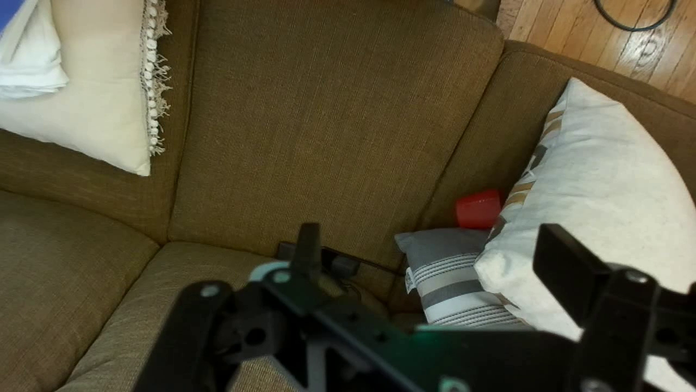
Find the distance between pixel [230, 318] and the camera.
104 millimetres.
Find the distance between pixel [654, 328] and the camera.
89 millimetres.
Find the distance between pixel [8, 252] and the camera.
756 millimetres.
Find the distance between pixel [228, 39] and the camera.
737 millimetres.
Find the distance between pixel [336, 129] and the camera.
770 millimetres.
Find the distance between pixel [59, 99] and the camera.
650 millimetres.
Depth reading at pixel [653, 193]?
551 millimetres.
